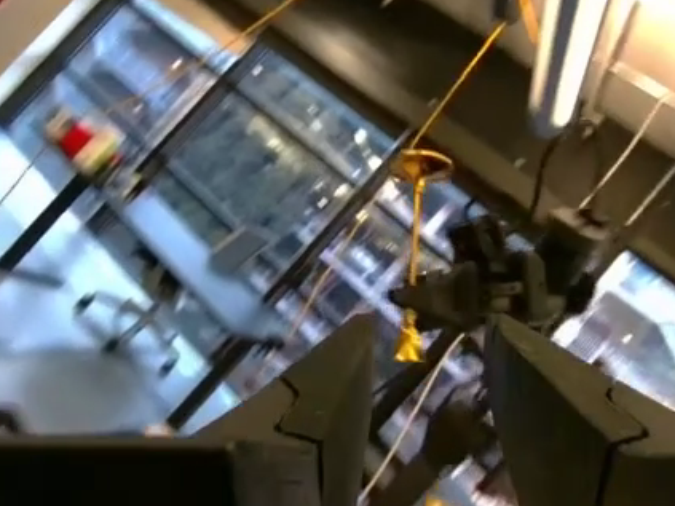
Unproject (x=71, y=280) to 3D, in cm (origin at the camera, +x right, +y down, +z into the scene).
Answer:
(-166.3, 16.9, 337.7)

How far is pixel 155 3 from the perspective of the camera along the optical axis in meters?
4.468

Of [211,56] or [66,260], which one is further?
[211,56]

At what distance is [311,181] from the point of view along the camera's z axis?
3.848m

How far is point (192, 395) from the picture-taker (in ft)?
7.795

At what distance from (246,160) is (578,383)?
13.382 feet

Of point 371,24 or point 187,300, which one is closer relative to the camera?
point 187,300

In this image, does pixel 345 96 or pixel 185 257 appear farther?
pixel 345 96

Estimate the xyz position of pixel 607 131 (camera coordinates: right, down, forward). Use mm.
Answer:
(1747, -786, 3188)

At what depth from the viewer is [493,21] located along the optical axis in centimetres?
323.7

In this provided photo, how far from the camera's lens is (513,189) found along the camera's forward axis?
10.816ft

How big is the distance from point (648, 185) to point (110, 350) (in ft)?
11.114

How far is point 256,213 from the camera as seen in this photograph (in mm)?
3897

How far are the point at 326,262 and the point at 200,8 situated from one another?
235.5 centimetres

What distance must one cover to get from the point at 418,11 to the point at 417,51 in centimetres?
32.5

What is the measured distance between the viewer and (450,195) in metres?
3.536

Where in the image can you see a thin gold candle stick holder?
(418, 230)

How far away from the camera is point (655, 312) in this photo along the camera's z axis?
3.089m
